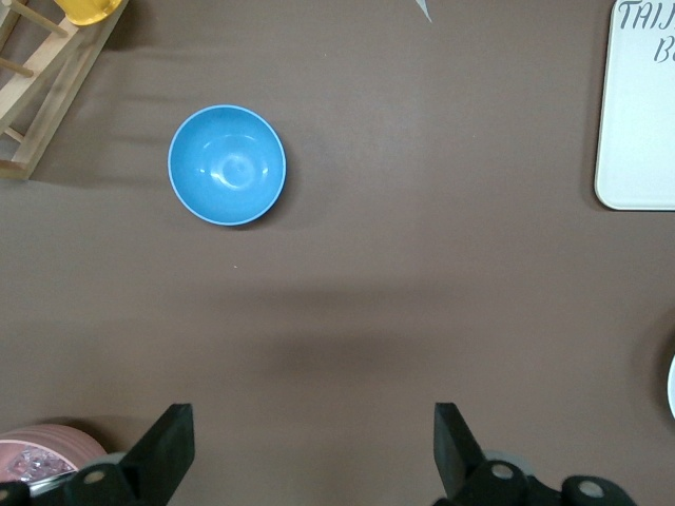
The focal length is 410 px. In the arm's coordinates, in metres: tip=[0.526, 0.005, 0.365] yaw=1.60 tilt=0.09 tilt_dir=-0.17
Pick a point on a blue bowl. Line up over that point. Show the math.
Blue bowl: at (226, 152)
Spot straight below the gripper: (338, 256)
Gap right in the picture ≈ -0.133 m
Gap up in the picture ≈ 0.134 m
Picture right, in the arm's axes = (cos(yaw), sin(yaw)) = (cos(1.60), sin(1.60)) = (-0.029, 1.000)
Picture up, in the arm's axes = (-sin(yaw), cos(yaw)) = (-1.000, -0.029)
Move = gap right × picture right + gap up × picture up = -0.133 × (-0.029, 1.000) + 0.134 × (-1.000, -0.029) = (-0.130, -0.137) m
New position = tip + move = (0.526, 0.005) + (-0.130, -0.137) = (0.396, -0.132) m
Distance to move = √((-0.130)² + (-0.137)²) = 0.189 m
Lined up already (within 0.02 m)? 0.189 ≥ 0.02, so no
